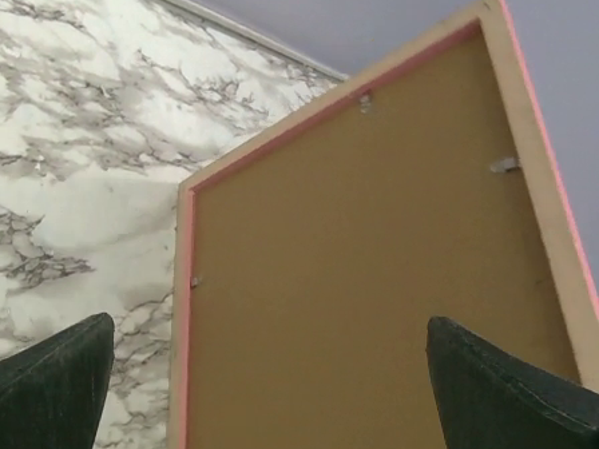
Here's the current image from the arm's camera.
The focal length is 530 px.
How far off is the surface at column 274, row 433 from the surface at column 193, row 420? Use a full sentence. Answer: distance from the surface at column 193, row 420 to the surface at column 274, row 433 is roughly 9.5 centimetres
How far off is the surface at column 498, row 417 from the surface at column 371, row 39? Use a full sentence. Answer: distance from the surface at column 371, row 39 to the surface at column 498, row 417 is roughly 85.0 centimetres
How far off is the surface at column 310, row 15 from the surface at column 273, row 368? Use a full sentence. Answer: distance from the surface at column 273, row 368 to the surface at column 310, row 15 is roughly 58.5 centimetres
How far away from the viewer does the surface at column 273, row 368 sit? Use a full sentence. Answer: The surface at column 273, row 368 lies at roughly 35.9 centimetres from the camera.
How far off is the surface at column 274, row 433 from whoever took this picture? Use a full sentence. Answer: The surface at column 274, row 433 is at a depth of 33.9 centimetres.
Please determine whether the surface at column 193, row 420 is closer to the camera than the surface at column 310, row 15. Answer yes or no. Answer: Yes
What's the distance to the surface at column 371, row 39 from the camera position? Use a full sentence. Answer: The camera sees the surface at column 371, row 39 at a depth of 87.3 centimetres.
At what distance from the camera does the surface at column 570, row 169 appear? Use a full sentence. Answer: The distance between the lens and the surface at column 570, row 169 is 74.7 centimetres.
